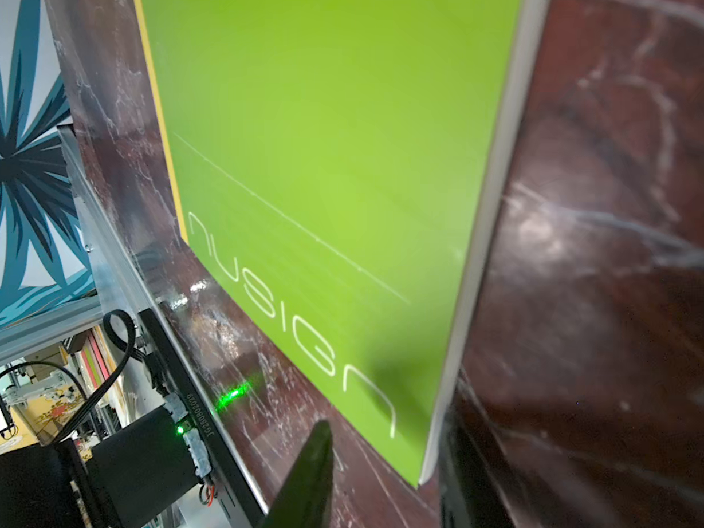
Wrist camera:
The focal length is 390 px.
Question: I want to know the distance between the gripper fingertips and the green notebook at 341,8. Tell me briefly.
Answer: Measured at the fingertips, my distance to the green notebook at 341,8 is 9.1 centimeters.

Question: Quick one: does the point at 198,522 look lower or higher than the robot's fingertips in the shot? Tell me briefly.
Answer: The point at 198,522 is lower in the shot.

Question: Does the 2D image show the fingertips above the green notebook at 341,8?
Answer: No.

